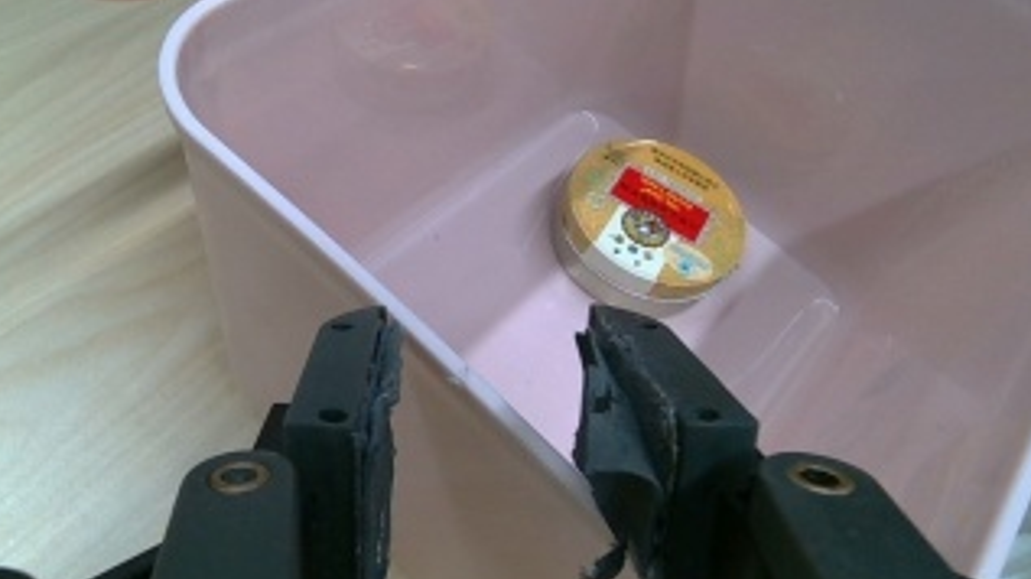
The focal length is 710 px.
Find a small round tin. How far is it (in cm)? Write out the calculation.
Location: (652, 219)
Edge pixels: (564, 205), (744, 250)
Span in pixels = √((744 - 564)² + (250 - 205)²) = 186 px
Real span ≈ 6.9 cm
Distance from the camera = focal length · real span / span in pixels = 710 · 6.9 / 186 = 26.3 cm
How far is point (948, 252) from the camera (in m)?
0.241
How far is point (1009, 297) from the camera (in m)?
0.220
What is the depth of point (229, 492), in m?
0.068
